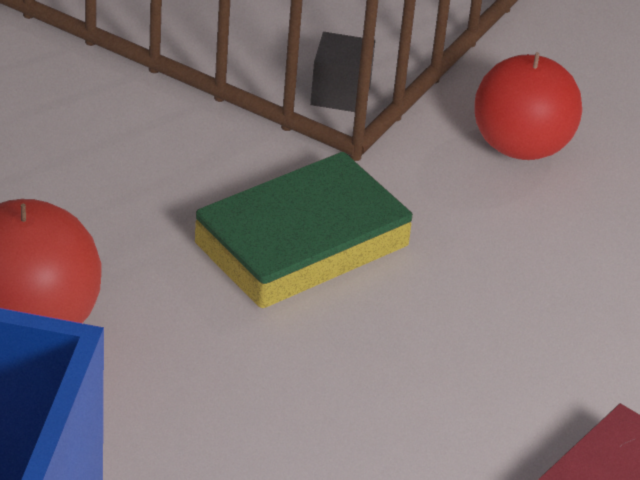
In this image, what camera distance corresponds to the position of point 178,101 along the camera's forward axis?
1.309 metres

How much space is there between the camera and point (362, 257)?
3.926 ft

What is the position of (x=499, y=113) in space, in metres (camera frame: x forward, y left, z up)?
(1.254, -0.107, 0.075)

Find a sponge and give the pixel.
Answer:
[302,229]

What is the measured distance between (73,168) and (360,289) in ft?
0.637

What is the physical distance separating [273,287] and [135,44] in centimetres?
24.3

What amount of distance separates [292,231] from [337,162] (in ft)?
0.228

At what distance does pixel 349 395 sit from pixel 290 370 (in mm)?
36

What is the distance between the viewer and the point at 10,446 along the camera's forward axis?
3.120 feet

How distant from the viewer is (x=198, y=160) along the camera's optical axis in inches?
49.85

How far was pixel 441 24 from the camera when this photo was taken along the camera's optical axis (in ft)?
4.308

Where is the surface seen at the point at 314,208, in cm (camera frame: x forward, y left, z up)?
(120.1, 0.3, 1.8)

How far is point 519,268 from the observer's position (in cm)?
121.2

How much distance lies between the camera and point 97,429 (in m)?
0.930

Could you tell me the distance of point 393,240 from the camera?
120.6 centimetres

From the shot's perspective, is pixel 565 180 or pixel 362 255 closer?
pixel 362 255

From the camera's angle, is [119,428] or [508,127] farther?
[508,127]

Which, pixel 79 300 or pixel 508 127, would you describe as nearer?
pixel 79 300
